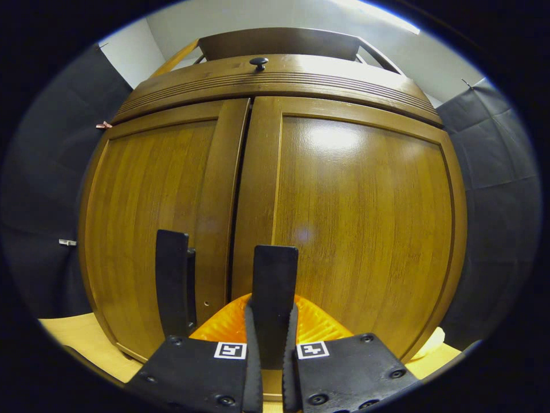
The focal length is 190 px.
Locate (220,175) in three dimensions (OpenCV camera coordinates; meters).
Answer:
(-0.053, -0.035, 0.172)

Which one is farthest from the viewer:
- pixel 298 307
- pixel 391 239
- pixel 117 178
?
pixel 117 178

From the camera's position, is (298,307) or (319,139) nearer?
(298,307)

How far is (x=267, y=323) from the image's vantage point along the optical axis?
108 mm

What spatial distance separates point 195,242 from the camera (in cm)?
16.3

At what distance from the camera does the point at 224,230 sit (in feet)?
0.536

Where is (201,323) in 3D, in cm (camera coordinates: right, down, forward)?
(-7.7, 14.1, 14.7)

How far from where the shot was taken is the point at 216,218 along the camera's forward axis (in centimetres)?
16.6

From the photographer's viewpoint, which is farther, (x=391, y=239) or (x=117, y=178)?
(x=117, y=178)

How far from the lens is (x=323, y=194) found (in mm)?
157

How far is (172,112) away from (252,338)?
28.3cm

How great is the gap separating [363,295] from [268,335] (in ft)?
0.308

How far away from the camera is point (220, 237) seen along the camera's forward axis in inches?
6.40

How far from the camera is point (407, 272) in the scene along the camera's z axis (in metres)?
0.137

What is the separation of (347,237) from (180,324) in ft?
0.571

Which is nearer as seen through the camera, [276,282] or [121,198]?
[276,282]

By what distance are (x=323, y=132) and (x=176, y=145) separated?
164 millimetres

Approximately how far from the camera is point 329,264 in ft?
0.479

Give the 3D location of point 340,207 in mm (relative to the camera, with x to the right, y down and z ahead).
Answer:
(57, 1, 154)

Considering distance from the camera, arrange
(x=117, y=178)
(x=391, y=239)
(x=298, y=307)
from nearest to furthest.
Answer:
(x=298, y=307) < (x=391, y=239) < (x=117, y=178)

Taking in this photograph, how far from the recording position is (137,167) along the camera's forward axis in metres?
0.180

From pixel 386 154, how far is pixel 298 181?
102 mm

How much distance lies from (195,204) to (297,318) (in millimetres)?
144
